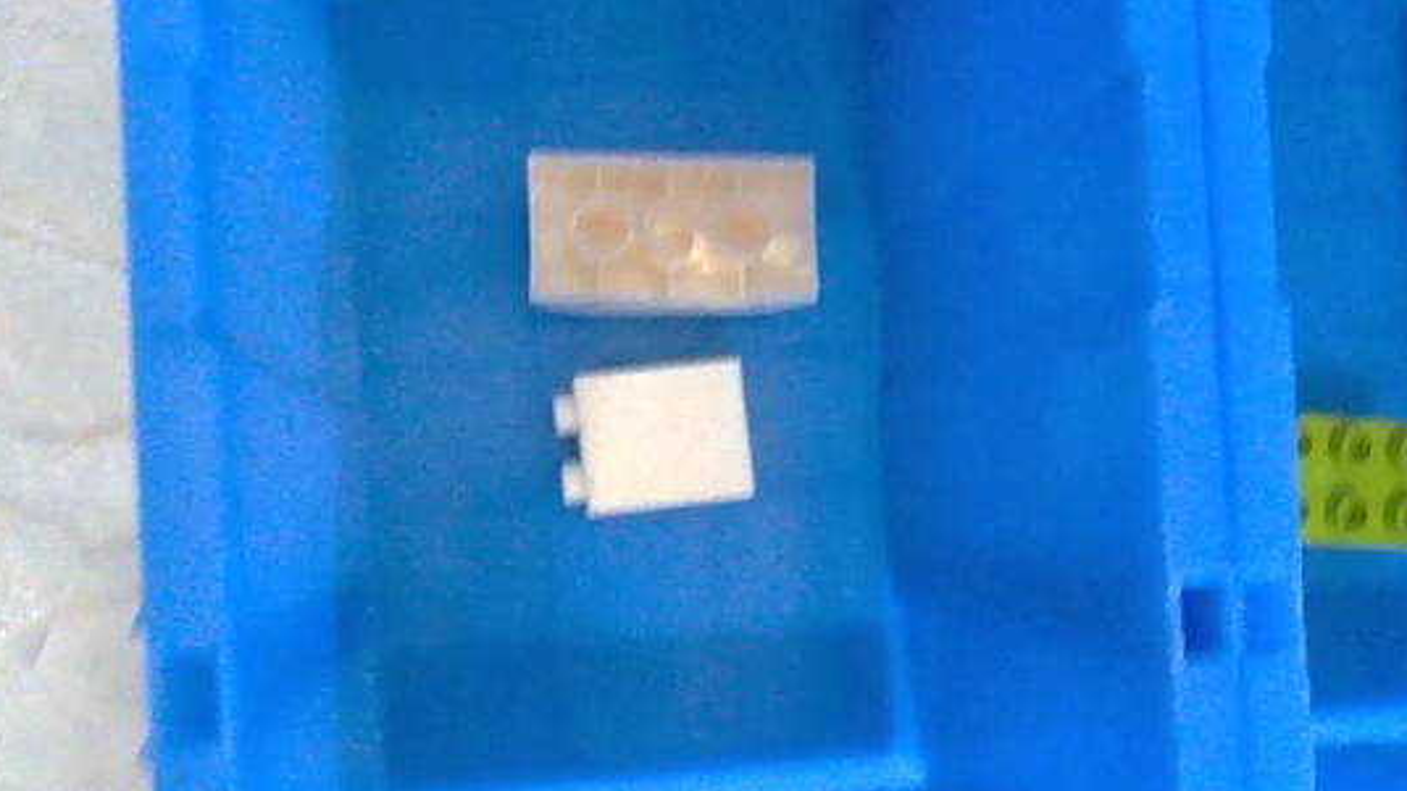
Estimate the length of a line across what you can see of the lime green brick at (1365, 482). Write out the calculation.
Actual size ≈ 3.2 cm
Edges: (1363, 547), (1368, 418)
Apparent size = √((1368 − 1363)² + (547 − 418)²) = 129 px
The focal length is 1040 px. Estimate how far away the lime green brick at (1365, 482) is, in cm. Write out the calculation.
Depth = focal length × actual size ÷ apparent size = 1040 × 3.2 ÷ 129 = 25.8 cm
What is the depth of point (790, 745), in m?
0.252
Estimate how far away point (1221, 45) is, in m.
0.151
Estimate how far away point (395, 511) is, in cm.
24.1
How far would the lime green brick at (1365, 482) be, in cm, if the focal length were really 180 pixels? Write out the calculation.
Depth = focal length × actual size ÷ apparent size = 180 × 3.2 ÷ 129 = 4.5 cm
